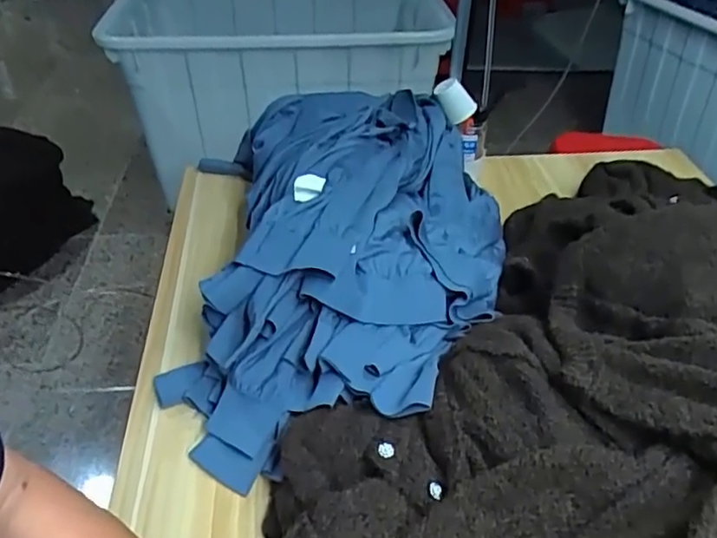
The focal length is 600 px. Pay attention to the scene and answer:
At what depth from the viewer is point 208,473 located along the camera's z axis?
0.652m

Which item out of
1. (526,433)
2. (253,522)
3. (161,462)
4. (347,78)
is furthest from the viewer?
(347,78)

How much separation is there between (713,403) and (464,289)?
0.285m

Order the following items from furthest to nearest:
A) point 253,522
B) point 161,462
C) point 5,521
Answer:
1. point 161,462
2. point 253,522
3. point 5,521

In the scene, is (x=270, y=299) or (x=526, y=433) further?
(x=270, y=299)

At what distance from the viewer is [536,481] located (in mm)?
500

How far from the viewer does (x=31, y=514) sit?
353 mm

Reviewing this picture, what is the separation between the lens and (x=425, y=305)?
70.0 centimetres

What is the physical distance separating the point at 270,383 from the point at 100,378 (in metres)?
1.157

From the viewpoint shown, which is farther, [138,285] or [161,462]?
[138,285]

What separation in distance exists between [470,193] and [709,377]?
530mm

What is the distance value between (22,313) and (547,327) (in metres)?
1.660

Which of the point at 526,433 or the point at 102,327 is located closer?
the point at 526,433

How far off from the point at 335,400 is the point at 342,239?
185 mm

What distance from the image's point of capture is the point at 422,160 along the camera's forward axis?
972 millimetres

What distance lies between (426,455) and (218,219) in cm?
72.4

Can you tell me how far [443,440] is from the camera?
21.90 inches

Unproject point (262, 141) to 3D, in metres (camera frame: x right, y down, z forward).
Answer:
(-0.163, -0.215, 1.014)

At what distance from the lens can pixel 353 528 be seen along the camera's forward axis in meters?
0.526

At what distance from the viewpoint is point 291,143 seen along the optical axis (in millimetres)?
935

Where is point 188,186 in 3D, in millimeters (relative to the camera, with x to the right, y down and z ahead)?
(-313, -151, 1102)

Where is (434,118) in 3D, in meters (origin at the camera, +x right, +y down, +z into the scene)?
(0.129, -0.255, 1.014)

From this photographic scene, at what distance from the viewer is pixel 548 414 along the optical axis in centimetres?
55.4
